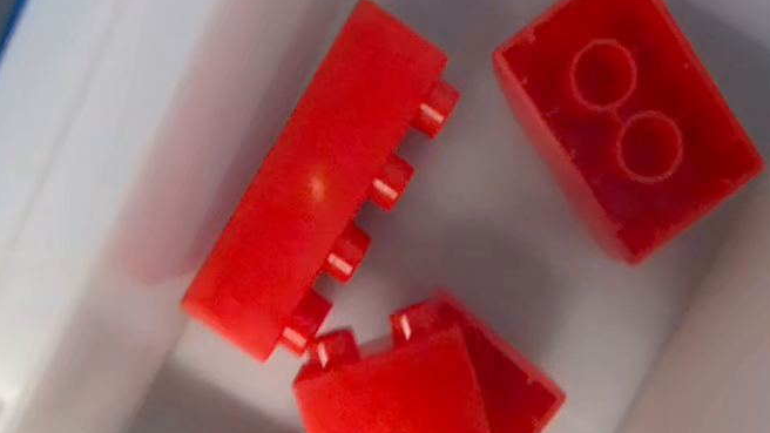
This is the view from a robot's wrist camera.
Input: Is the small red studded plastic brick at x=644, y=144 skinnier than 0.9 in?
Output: no
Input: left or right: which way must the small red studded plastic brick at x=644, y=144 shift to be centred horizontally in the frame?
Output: left
